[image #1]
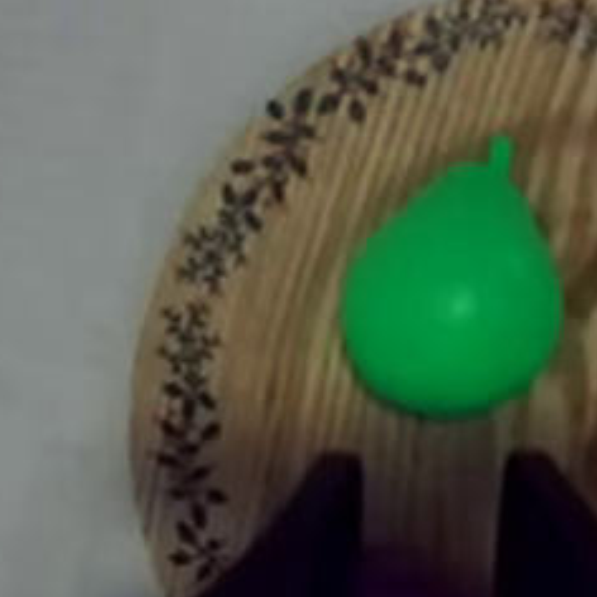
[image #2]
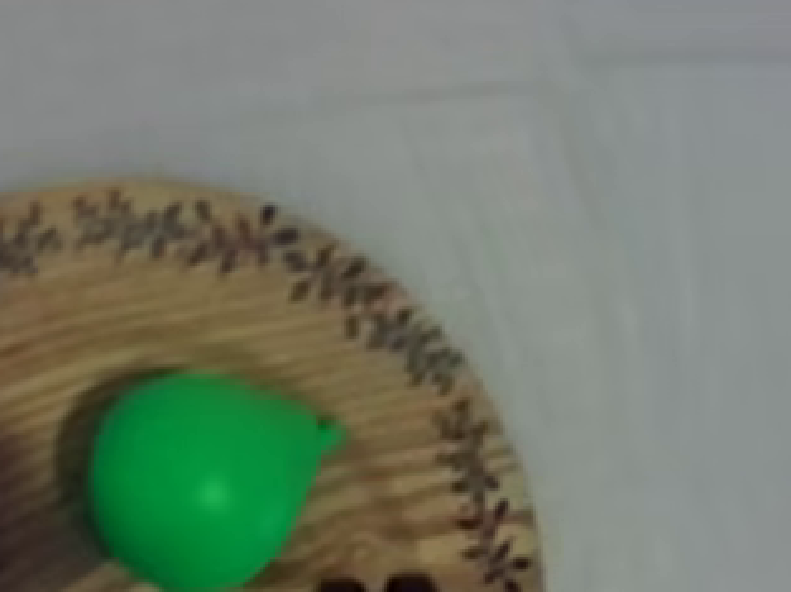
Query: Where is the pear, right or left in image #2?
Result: left
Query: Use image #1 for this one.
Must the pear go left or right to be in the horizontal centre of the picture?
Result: left
